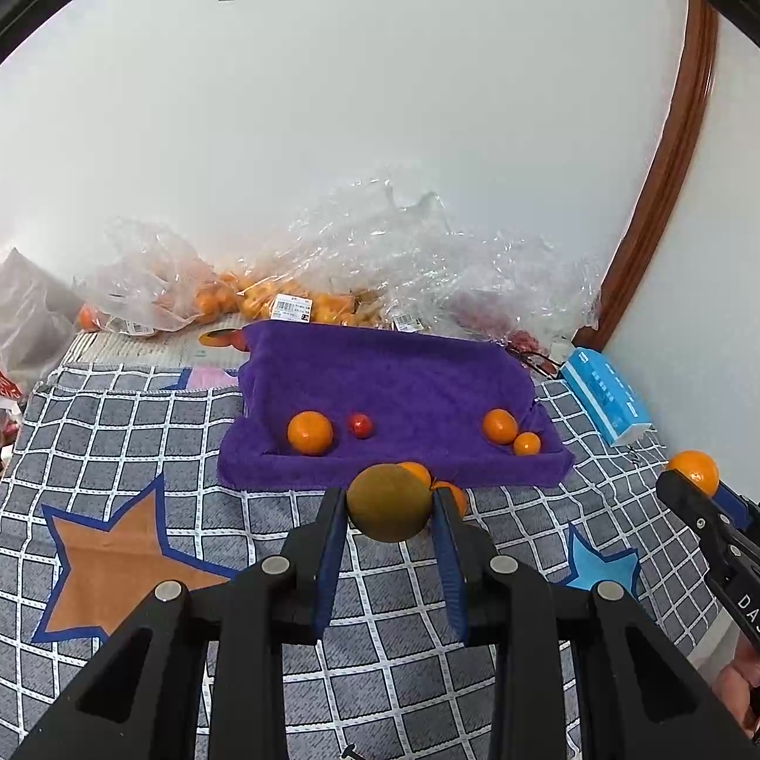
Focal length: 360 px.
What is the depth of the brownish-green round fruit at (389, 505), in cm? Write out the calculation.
Real size ≈ 2.6 cm
Endpoints: (389, 463), (389, 542)
Size in pixels = 542 - 463 = 79 px
Depth = focal length × real size / size in pixels = 360 × 2.6 / 79 = 11.8 cm
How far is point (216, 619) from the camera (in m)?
0.061
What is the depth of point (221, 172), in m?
0.382
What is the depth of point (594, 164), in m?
0.465
